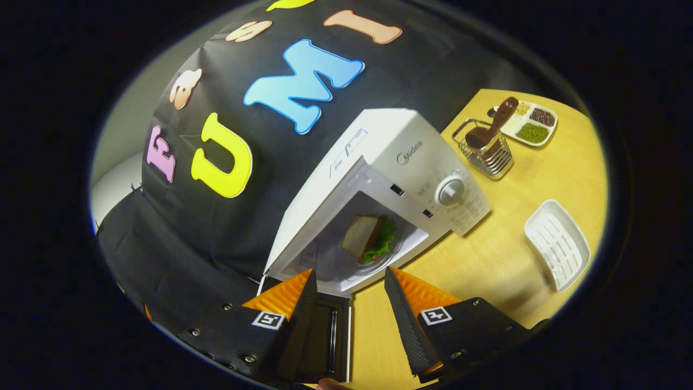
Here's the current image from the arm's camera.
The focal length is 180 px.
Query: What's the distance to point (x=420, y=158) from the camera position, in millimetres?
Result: Somewhere near 162 millimeters.
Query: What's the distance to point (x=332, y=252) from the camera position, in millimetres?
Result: Somewhere near 507 millimeters.
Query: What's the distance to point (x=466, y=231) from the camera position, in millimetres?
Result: Somewhere near 243 millimeters.
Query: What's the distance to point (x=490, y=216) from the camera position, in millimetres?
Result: Somewhere near 230 millimeters.
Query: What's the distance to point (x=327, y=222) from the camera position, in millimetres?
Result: Somewhere near 235 millimeters.
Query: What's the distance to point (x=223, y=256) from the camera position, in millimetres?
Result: Somewhere near 644 millimeters.
